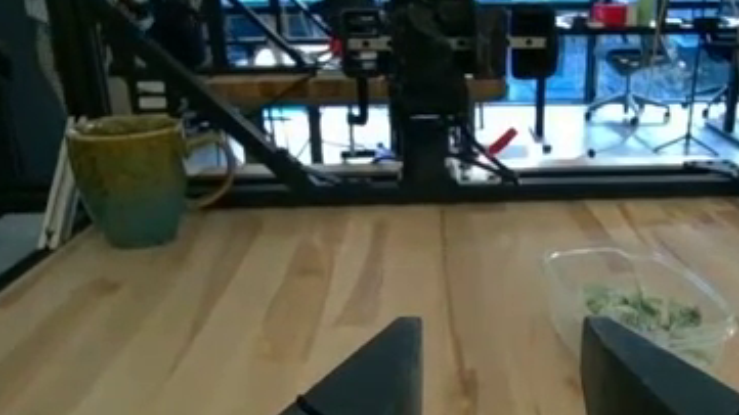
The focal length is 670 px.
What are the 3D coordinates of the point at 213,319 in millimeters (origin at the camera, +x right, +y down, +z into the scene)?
(-115, 85, 517)

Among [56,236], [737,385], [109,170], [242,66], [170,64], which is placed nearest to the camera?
[737,385]

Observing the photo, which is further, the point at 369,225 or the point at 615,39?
the point at 615,39

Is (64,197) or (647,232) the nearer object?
(647,232)

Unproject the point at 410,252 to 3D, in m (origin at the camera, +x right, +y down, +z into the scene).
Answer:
(0.040, 0.043, 0.625)

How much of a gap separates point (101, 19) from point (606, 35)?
12.407 ft

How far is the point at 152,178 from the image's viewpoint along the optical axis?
2.126 ft

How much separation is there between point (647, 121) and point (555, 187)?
3.727 m

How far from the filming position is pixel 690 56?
3.998 m

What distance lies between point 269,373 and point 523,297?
207 mm

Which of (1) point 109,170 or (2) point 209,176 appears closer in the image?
(1) point 109,170

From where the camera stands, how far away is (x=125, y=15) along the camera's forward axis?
75.5cm

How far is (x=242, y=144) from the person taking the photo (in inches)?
29.86

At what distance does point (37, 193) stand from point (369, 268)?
438 mm

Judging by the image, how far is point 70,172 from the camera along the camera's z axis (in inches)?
27.82

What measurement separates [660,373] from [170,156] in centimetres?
62.0

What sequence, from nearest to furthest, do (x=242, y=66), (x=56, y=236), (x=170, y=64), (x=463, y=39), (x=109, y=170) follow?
1. (x=463, y=39)
2. (x=109, y=170)
3. (x=56, y=236)
4. (x=170, y=64)
5. (x=242, y=66)

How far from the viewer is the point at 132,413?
1.336 ft

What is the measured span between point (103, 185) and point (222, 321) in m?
0.208

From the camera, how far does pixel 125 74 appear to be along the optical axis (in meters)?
0.820

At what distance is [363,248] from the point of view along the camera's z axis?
64.4 cm

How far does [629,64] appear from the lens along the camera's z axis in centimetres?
403.2

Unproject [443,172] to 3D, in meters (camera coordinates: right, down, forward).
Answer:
(0.086, -0.039, 0.758)
